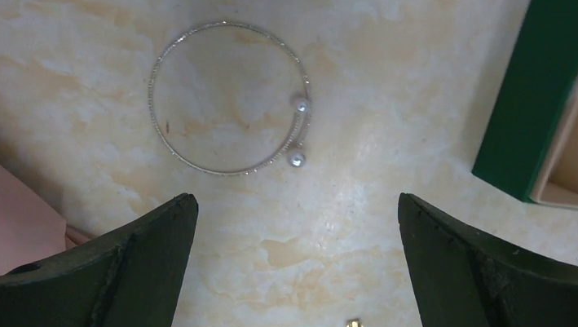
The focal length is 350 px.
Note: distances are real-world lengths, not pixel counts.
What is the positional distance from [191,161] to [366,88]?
13.9cm

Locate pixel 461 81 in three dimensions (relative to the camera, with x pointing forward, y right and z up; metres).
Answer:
(0.264, 0.132, 0.063)

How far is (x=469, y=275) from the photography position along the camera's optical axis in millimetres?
87

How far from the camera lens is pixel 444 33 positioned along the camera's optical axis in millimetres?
251

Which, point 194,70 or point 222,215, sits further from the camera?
point 222,215

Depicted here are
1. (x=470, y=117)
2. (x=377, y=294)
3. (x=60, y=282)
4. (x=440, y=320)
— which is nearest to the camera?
(x=60, y=282)

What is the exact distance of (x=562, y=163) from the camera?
0.939 feet

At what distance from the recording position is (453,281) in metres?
0.10

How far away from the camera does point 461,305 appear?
92 mm

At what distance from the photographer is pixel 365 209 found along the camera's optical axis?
288 millimetres

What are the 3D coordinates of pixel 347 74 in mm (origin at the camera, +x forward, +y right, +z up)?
(251, 42, 64)

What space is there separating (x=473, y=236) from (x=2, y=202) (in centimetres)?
25.1

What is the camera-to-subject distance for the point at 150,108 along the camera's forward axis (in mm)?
242

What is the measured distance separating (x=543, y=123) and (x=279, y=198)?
19.1 cm

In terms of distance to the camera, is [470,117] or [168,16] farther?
[470,117]

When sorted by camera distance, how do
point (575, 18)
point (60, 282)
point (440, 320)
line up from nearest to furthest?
point (60, 282) → point (440, 320) → point (575, 18)

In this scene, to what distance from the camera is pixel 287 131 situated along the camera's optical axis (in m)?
0.26

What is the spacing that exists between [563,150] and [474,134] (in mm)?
83

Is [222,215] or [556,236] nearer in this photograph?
[222,215]

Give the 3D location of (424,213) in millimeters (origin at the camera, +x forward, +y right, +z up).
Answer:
(118, 46, -17)

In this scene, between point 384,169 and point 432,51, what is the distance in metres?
0.10

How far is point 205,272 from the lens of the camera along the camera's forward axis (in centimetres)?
28.9

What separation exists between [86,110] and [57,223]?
77 mm
